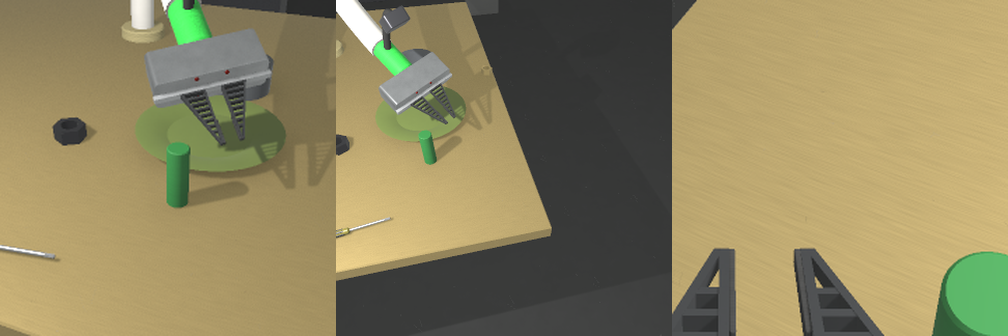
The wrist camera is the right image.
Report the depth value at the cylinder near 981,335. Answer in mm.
173 mm
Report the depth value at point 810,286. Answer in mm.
165 mm
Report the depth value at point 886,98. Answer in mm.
315 mm
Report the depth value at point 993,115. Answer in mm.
307 mm
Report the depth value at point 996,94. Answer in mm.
314 mm
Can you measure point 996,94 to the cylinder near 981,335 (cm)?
16.0 cm
